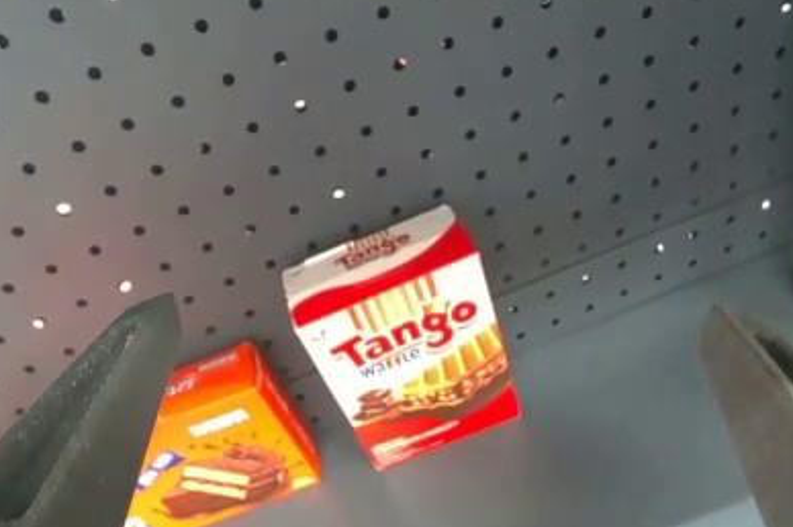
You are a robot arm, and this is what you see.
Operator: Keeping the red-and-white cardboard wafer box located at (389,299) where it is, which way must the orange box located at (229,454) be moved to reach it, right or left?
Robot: right
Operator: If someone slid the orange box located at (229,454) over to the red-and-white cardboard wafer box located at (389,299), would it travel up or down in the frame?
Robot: up
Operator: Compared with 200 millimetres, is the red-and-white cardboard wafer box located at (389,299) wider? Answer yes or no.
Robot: no
